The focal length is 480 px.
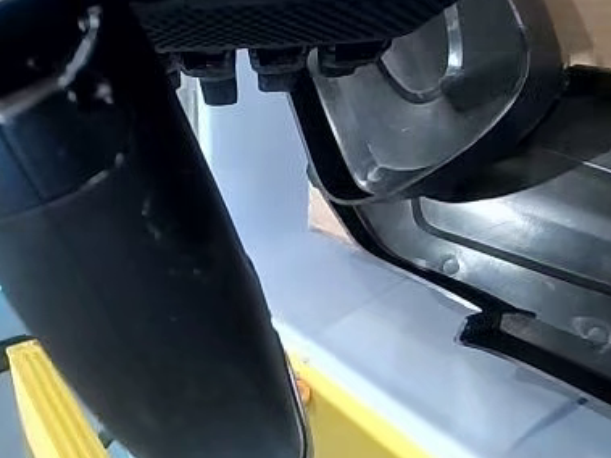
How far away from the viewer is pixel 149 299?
5.9 centimetres

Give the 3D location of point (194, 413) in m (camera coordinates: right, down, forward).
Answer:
(-0.016, 0.027, 0.070)

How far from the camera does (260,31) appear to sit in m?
0.071

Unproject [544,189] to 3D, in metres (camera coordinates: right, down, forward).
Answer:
(0.123, -0.021, 0.277)

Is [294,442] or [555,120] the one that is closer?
[294,442]

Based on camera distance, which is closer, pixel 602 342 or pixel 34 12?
pixel 34 12

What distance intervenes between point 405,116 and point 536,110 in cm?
6.7

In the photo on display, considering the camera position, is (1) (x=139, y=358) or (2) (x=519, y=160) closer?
(1) (x=139, y=358)

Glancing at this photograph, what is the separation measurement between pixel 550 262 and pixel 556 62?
102 millimetres

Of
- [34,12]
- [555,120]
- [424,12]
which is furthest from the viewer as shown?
[555,120]

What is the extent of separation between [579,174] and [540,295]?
6.8cm

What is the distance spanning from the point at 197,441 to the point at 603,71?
0.266 meters

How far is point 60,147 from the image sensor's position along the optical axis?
4.8 cm

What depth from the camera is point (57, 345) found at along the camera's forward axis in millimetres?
61

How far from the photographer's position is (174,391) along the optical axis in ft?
0.220

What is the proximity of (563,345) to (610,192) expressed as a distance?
0.269 feet

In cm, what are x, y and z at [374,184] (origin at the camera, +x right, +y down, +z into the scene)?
(4.1, -2.7, 30.5)

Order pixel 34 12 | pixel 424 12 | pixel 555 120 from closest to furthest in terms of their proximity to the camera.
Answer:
pixel 34 12 < pixel 424 12 < pixel 555 120

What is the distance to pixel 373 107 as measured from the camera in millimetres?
306

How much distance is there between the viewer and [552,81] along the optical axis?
0.252 metres

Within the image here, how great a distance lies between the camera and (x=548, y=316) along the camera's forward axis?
11.46 inches

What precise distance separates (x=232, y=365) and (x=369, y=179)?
25.0 centimetres

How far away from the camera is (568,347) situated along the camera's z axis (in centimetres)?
27.8
